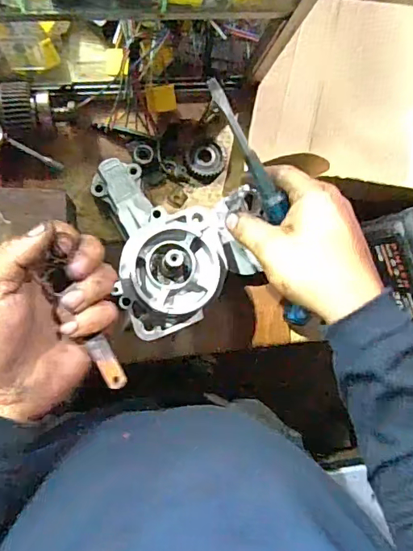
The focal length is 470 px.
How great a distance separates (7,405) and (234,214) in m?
0.223

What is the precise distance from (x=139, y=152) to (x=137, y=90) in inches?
2.43

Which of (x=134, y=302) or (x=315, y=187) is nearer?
(x=315, y=187)

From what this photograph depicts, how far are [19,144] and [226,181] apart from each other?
0.685 ft

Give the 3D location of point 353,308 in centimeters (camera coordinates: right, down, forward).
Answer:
(9.9, 2.2, 32.7)

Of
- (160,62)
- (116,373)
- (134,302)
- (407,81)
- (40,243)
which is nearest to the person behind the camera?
(40,243)

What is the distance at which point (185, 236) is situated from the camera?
1.335 ft

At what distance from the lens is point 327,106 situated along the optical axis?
0.514 metres

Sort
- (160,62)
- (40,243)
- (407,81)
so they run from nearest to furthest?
(40,243) → (160,62) → (407,81)

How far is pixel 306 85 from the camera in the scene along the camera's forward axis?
0.510 meters

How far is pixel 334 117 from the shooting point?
1.688 feet

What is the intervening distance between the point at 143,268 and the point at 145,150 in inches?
5.50

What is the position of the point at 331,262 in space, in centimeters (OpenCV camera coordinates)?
(8.7, -0.9, 33.8)

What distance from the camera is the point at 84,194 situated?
48.0 centimetres

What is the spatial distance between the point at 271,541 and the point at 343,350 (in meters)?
0.141

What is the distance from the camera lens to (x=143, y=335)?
0.398 metres

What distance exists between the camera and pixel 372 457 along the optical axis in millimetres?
346

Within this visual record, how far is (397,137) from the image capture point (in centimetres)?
50.4

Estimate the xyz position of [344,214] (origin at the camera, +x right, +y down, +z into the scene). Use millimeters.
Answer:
(99, -44, 348)

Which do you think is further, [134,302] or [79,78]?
[79,78]

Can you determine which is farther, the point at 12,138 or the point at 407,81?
the point at 407,81

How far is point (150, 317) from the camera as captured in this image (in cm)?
41.2

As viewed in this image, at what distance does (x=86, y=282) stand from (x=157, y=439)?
11.3 cm
